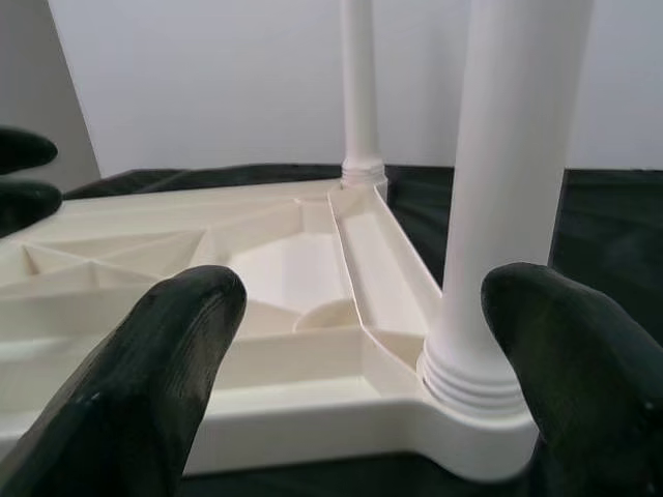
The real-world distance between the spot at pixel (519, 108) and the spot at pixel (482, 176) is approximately 2.4 centimetres.
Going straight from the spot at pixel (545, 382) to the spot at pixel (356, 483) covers 12.7 centimetres.
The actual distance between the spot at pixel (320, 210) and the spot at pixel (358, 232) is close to 5.0 centimetres.
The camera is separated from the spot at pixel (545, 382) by 7.7 centimetres.
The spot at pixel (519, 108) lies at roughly 13.2 centimetres from the camera.
